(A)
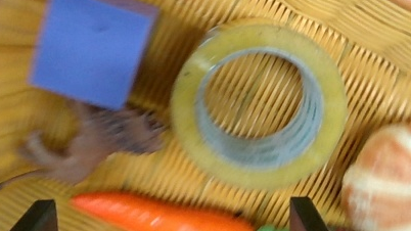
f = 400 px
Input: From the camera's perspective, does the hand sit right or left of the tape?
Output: Left
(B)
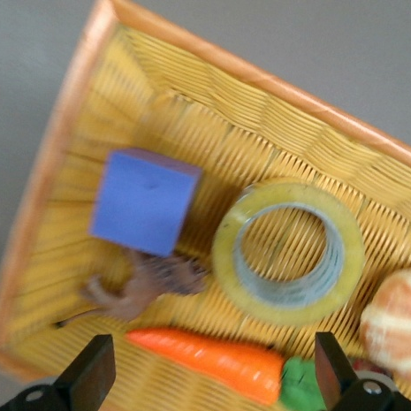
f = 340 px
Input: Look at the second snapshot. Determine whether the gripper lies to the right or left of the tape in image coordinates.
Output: Left
